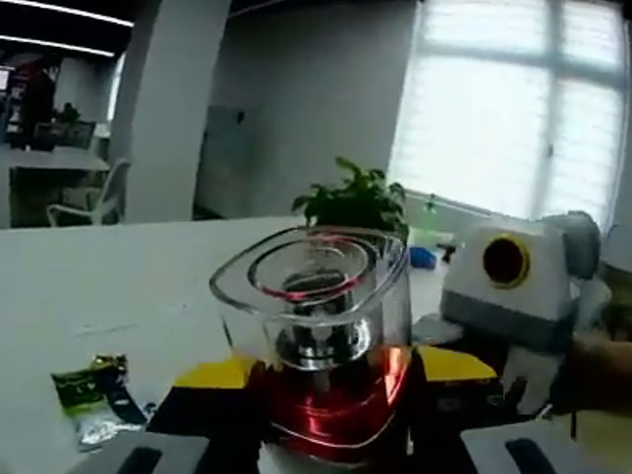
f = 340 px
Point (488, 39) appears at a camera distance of 205 cm.
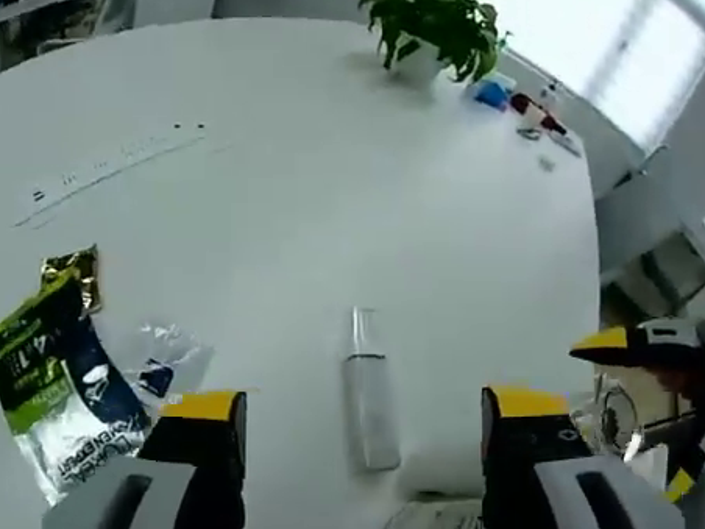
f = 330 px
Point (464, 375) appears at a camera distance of 28 cm.
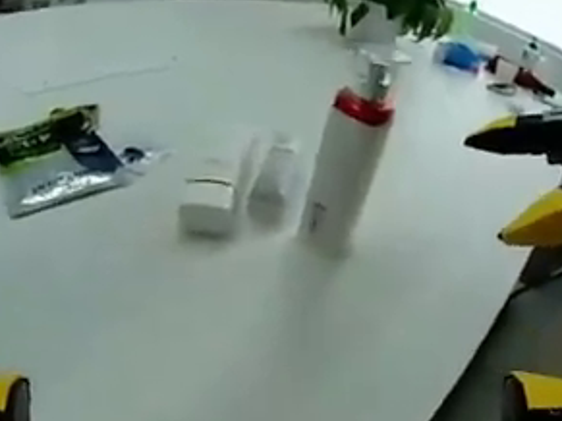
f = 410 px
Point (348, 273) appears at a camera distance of 33 cm.
